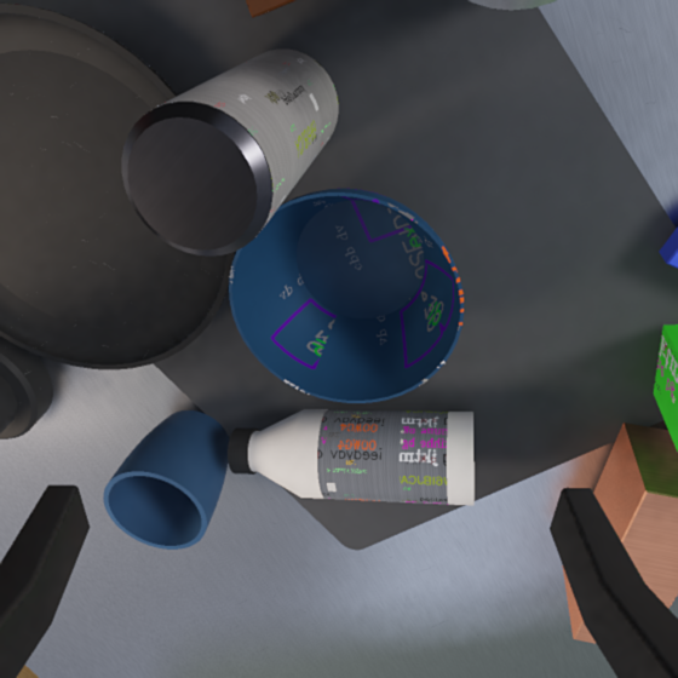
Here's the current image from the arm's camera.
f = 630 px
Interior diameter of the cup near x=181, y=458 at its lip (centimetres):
6
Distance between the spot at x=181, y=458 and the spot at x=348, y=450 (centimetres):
11
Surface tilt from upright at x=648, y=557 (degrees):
90
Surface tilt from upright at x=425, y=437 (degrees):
25
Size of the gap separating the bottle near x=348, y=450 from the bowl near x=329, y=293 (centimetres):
4
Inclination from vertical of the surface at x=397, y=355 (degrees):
22
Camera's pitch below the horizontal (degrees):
57
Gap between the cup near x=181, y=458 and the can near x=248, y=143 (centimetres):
19
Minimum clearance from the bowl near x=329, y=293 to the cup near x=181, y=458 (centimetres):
10
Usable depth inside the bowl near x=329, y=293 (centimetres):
5
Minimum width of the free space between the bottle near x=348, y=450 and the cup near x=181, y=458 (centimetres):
1
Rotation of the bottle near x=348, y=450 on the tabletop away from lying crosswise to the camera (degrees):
7
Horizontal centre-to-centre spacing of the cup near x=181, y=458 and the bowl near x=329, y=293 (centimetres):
19
